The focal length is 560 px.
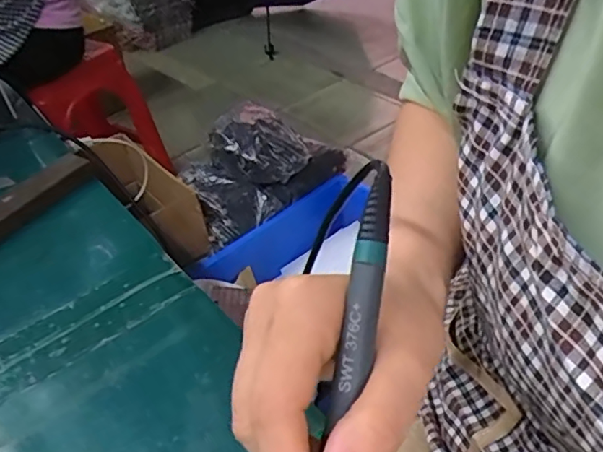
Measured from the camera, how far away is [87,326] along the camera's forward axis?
1.152 ft

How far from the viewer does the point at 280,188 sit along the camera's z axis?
121.9 cm

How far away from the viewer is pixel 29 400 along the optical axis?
0.313 metres

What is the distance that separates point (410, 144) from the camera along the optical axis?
359 millimetres

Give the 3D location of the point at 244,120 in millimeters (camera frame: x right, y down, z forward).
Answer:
(-126, -231, 1230)

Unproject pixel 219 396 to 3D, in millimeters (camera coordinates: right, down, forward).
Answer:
(-45, 93, 305)

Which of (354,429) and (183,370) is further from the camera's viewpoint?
(183,370)

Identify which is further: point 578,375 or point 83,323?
point 83,323

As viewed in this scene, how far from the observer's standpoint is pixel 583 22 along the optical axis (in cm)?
18.7

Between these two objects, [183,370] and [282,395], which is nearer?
[282,395]

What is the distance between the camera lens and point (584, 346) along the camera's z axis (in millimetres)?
178

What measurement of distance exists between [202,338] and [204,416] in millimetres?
50

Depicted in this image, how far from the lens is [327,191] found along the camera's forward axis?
128.2cm

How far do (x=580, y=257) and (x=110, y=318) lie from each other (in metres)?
0.283

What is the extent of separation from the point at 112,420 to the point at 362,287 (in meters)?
0.181

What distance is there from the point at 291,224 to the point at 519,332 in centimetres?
101.0

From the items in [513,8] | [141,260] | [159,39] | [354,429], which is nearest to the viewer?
[354,429]

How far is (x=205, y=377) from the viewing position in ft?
1.030

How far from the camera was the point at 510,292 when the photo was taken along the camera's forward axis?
21.5 centimetres

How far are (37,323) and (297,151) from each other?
34.76 inches

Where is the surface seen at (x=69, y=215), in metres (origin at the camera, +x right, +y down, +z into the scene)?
(-0.184, -0.008, 0.444)

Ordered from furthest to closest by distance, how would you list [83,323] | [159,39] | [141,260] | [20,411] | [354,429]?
1. [159,39]
2. [141,260]
3. [83,323]
4. [20,411]
5. [354,429]

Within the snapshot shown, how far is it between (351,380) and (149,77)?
2281 mm
